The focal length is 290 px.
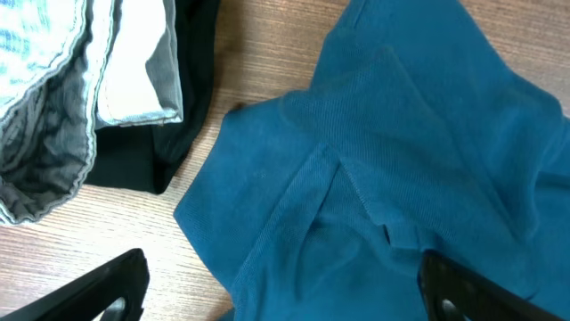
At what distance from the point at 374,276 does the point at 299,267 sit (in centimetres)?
5.5

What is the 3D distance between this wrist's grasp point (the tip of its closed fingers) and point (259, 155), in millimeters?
108

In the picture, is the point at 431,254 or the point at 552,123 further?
the point at 552,123

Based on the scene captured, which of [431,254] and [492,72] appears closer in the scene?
[431,254]

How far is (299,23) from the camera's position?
0.198 meters

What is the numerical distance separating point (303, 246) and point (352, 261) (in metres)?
0.037

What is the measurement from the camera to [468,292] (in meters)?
0.071

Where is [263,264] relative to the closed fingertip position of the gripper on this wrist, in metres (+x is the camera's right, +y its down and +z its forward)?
(-0.014, 0.036, 0.100)

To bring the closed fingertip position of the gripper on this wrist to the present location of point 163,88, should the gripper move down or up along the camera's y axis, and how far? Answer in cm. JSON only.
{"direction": "up", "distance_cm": 6.8}

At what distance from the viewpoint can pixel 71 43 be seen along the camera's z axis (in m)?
0.128

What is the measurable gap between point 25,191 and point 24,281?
139mm

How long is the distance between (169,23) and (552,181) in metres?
0.271

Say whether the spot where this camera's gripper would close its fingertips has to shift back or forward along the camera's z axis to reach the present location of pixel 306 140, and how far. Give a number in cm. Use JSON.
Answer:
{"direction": "forward", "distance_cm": 9.6}

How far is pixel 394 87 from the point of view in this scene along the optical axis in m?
0.186

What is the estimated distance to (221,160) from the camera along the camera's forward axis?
0.198 meters

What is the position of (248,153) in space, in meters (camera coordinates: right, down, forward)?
(-0.025, -0.005, 0.196)

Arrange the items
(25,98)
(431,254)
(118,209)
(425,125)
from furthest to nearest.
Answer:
(118,209) → (425,125) → (25,98) → (431,254)

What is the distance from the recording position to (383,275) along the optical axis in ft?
0.676

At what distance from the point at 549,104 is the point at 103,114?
0.273m

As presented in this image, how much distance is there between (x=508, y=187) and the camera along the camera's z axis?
7.88 inches

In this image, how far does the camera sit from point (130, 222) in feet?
0.705

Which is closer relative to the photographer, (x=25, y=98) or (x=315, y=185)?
(x=25, y=98)

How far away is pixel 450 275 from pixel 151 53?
0.140m

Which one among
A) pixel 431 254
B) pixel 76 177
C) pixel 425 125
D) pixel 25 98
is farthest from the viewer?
pixel 425 125

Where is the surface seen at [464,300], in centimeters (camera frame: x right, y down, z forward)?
(4.5, 3.5, 7.3)

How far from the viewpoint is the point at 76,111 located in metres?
0.136

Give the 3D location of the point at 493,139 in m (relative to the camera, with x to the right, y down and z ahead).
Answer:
(0.144, -0.015, 0.198)
